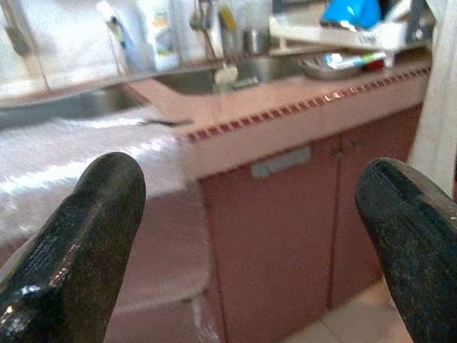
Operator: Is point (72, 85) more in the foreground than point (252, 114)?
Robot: no
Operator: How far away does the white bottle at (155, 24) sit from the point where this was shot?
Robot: 89.5 centimeters
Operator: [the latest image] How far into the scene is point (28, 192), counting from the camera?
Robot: 42.4 centimeters
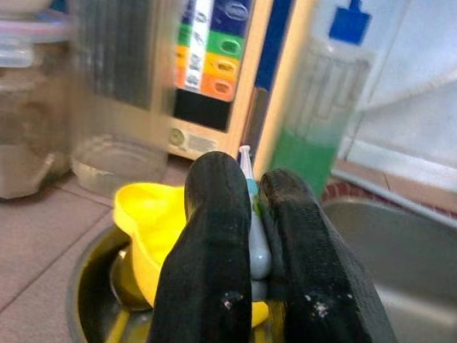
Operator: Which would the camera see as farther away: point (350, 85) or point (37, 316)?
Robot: point (350, 85)
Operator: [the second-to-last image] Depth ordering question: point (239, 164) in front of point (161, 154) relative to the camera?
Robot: no
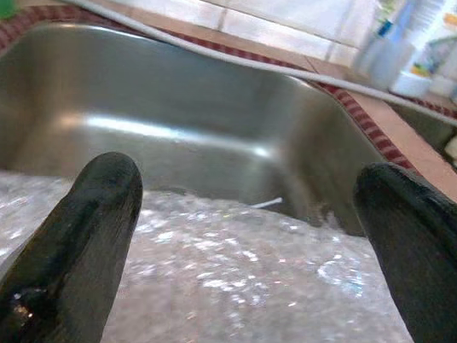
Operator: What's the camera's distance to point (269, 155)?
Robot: 54.7 centimeters
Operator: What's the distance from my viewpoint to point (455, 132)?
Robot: 59.8 centimeters
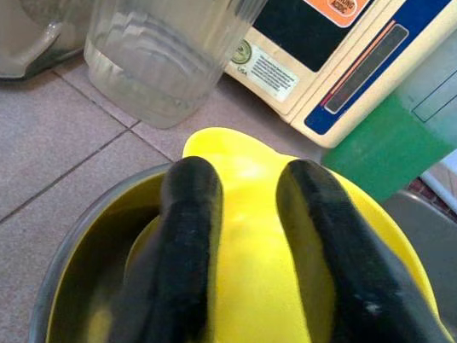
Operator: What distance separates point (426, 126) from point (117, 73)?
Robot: 19.8 centimeters
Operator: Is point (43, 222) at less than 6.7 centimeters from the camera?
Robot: no
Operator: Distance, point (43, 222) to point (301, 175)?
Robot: 12.6 centimeters
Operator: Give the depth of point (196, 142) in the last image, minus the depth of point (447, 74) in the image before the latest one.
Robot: -46.4 centimeters
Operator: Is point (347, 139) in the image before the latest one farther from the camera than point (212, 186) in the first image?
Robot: no
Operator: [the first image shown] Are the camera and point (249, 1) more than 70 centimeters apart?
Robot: yes
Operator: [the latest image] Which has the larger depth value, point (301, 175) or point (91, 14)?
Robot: point (91, 14)
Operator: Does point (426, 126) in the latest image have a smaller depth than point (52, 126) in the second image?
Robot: yes
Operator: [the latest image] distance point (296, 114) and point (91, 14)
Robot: 15.0 centimeters
